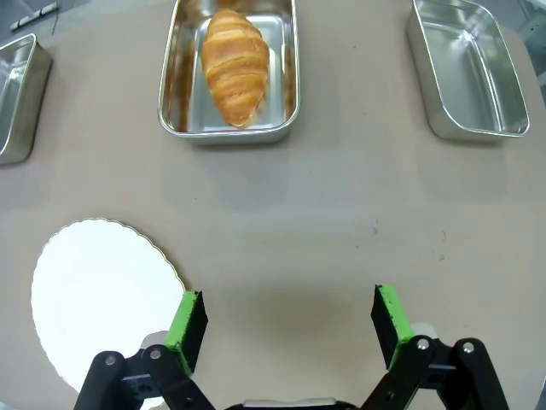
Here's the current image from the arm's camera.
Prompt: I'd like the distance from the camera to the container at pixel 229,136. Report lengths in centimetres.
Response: 26.4

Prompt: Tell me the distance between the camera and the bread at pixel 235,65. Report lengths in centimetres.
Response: 26.9

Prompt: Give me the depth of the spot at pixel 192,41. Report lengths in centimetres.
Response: 30.7

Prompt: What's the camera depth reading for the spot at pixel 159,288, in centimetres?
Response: 28.5

